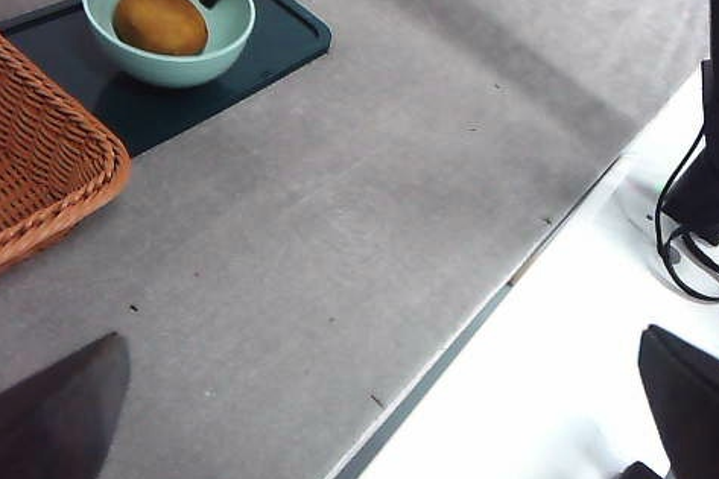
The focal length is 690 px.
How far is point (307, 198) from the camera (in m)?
0.51
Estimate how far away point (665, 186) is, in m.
0.62
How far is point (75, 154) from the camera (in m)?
0.43
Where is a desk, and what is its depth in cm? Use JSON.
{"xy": [392, 120], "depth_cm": 59.5}
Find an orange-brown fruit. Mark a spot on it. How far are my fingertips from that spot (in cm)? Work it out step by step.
Where the fingertips would meet: pixel (392, 347), depth ≈ 12.3 cm
Orange-brown fruit: pixel (160, 17), depth ≈ 51.8 cm
Forward = object depth − fingertip depth = 51.8 − 12.3 = 39.5 cm
Right of the fingertips ≈ -17.1 cm
Down from the fingertips ≈ -15.3 cm
Distance = √(forward² + right² + down²) = √(39.5² + (-17.1)² + (-15.3)²) = 45.7 cm
